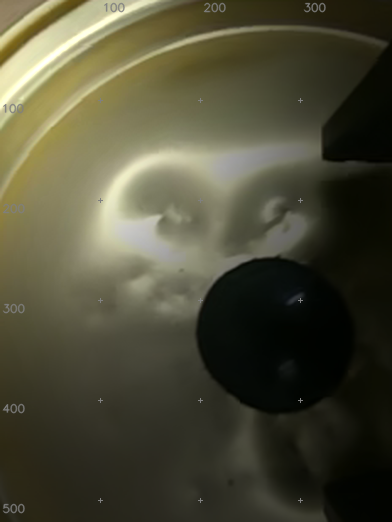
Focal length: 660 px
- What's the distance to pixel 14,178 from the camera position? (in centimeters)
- 14.2cm.
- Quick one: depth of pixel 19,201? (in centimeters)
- 14.2cm.
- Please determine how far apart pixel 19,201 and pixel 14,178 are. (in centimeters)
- 0.5cm.
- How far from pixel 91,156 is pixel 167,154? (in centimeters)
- 1.6cm.
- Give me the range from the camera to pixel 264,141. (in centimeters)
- 14.0cm.
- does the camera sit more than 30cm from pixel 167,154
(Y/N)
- N.
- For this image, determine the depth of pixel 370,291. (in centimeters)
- 13.4cm.
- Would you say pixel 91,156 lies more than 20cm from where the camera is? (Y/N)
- N.
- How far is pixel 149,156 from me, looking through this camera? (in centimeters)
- 14.0cm.
